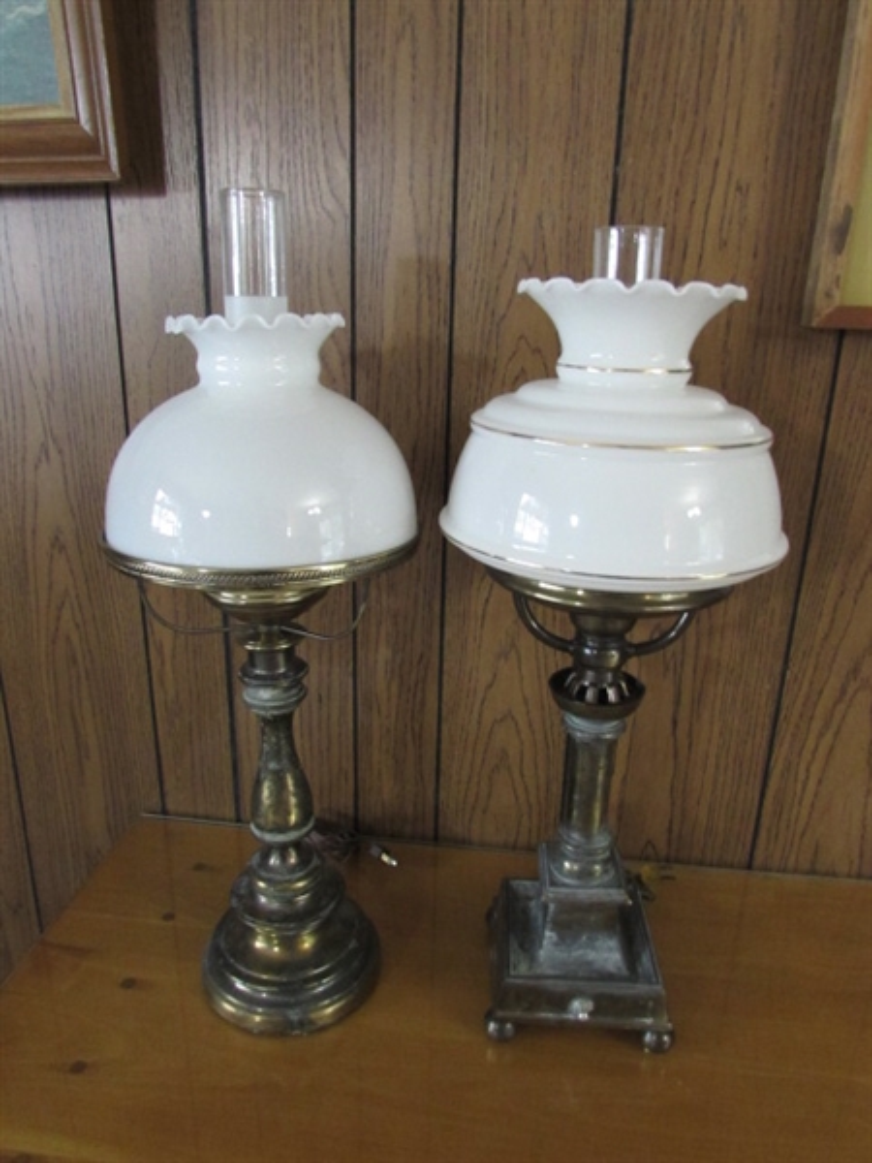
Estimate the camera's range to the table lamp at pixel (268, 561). The table lamp at pixel (268, 561) sits about 36.1 inches away.
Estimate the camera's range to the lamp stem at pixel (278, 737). The lamp stem at pixel (278, 737) sits about 42.4 inches away.
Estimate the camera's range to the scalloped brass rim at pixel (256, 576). The scalloped brass rim at pixel (256, 576) sits about 36.1 inches away.
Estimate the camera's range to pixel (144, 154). Pixel (144, 154) sits about 44.7 inches away.
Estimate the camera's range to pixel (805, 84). Pixel (805, 84) sits about 41.5 inches away.
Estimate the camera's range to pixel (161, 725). Pixel (161, 725) sits about 52.6 inches away.
